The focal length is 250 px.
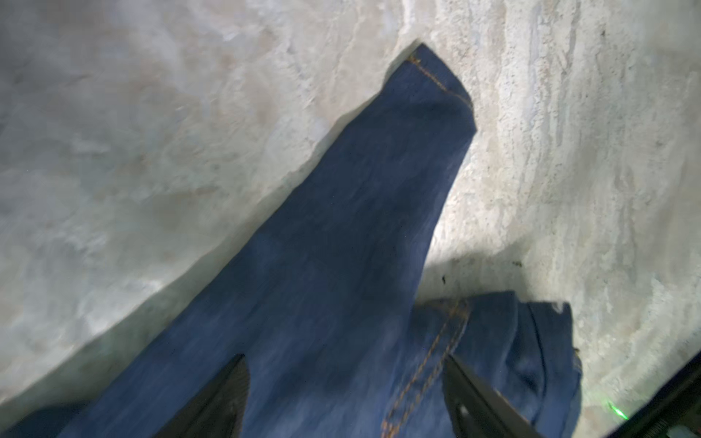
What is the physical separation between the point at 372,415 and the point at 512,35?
0.213m

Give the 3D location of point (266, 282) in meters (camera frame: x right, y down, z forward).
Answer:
(-0.043, 0.030, 0.132)

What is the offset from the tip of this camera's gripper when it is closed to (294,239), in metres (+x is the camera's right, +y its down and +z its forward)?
(-0.028, -0.042, 0.039)

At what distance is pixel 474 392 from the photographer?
2.89 inches

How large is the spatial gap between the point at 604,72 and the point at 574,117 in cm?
3.5

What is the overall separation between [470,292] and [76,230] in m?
0.226

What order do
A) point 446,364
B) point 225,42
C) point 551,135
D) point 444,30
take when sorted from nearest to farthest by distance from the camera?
point 446,364, point 225,42, point 444,30, point 551,135

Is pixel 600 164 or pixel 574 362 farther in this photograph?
pixel 600 164

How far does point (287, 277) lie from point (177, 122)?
89mm

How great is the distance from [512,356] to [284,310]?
0.129 m

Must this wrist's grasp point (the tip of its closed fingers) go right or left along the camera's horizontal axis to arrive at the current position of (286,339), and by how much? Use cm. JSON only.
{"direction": "left", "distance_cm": 3.2}

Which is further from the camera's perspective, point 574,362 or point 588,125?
point 588,125

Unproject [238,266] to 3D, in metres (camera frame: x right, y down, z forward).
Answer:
(-0.058, 0.022, 0.133)

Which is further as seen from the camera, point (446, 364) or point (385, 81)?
point (385, 81)

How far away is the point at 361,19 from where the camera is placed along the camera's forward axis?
0.416 ft

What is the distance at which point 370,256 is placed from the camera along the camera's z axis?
138mm

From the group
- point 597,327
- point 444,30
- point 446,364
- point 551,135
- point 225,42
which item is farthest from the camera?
point 597,327

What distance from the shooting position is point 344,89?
13.1cm

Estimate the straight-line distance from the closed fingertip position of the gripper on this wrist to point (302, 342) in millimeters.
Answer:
42

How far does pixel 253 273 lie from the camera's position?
5.20 inches

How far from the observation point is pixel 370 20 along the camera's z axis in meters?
0.128

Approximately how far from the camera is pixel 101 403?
12.0cm

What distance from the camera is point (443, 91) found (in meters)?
0.138

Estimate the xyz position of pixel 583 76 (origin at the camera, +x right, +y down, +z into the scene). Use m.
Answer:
(0.157, -0.091, 0.162)

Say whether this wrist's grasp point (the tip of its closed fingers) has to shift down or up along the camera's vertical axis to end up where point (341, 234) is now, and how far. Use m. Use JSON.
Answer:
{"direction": "up", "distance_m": 0.044}

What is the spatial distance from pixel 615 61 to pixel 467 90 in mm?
117

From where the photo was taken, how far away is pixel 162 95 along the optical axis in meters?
0.114
